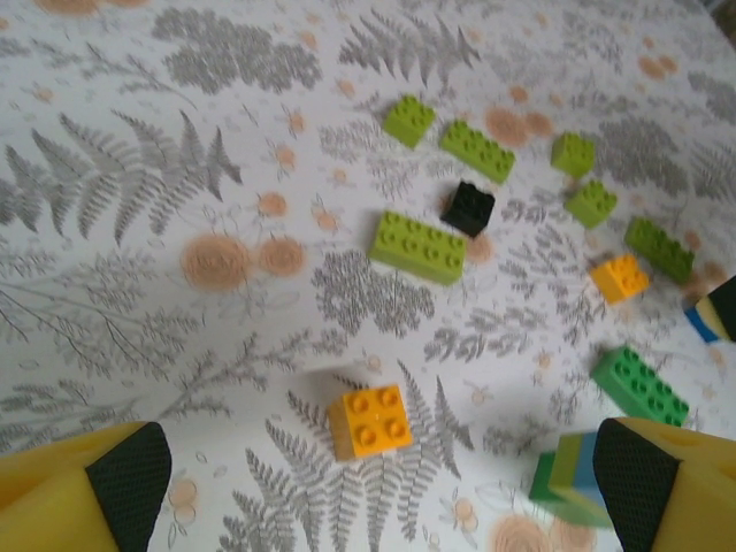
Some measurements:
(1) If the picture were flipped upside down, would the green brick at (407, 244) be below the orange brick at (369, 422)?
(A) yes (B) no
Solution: A
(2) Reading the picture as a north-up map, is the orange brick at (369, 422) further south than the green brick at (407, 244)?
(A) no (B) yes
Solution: B
